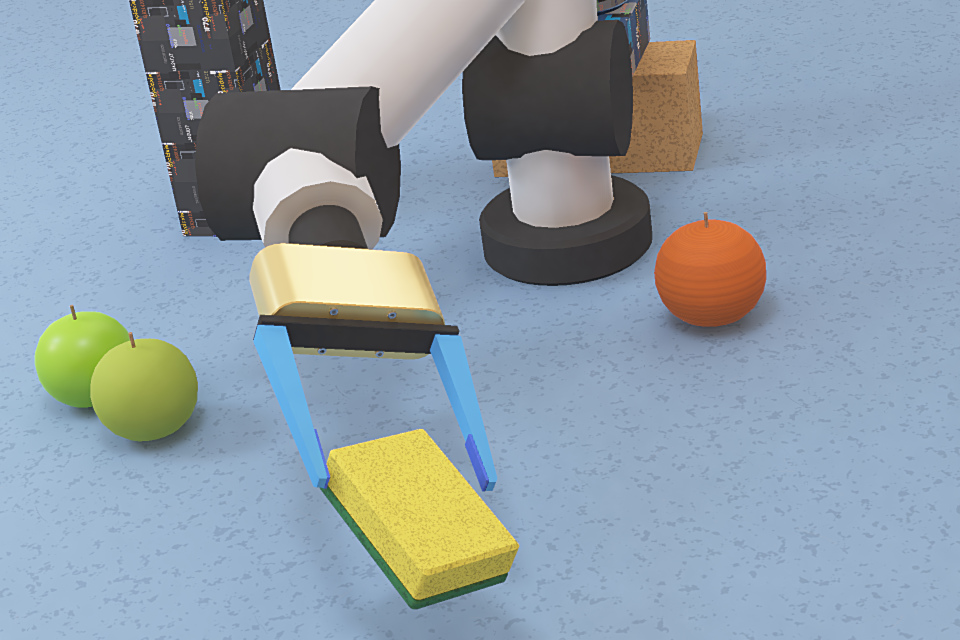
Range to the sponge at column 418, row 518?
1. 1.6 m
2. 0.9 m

2

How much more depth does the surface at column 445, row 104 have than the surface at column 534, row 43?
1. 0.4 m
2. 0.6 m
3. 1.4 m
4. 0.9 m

1

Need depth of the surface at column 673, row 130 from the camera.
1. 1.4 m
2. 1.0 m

1

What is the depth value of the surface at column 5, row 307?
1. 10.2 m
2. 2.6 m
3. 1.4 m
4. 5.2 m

3

